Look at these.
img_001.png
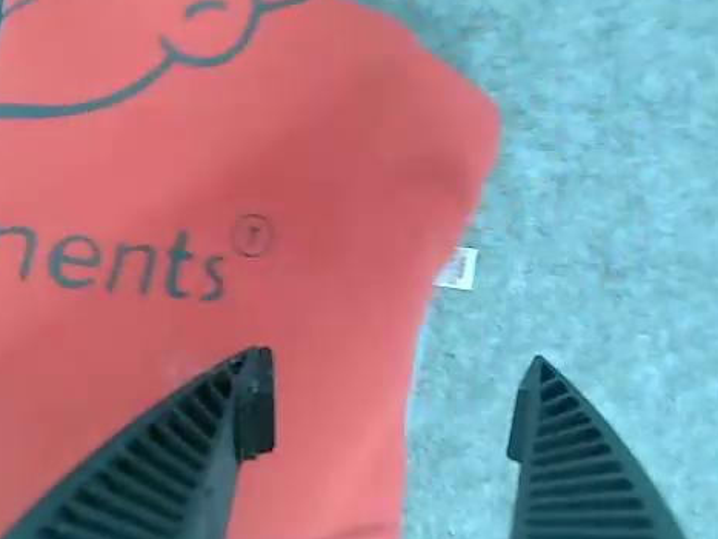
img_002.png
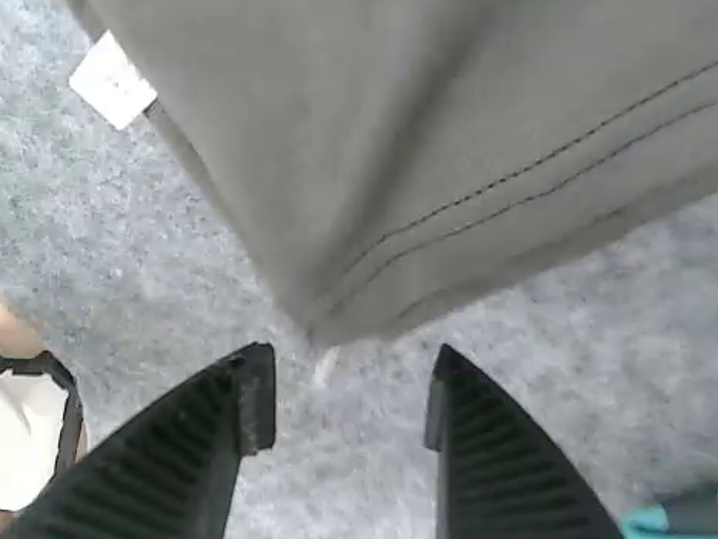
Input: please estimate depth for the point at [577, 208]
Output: 153 millimeters
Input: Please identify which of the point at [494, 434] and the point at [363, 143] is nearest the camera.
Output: the point at [494, 434]
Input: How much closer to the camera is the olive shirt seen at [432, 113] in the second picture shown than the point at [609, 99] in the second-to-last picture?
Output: 150 millimeters
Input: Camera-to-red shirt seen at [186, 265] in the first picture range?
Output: 188 millimeters
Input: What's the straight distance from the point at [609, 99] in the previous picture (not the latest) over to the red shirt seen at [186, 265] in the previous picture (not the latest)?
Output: 201 millimeters
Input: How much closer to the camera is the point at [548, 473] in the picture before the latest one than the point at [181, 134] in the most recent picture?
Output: 64 millimeters
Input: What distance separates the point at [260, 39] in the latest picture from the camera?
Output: 146 millimeters
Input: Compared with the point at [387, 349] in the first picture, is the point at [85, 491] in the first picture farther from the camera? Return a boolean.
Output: false
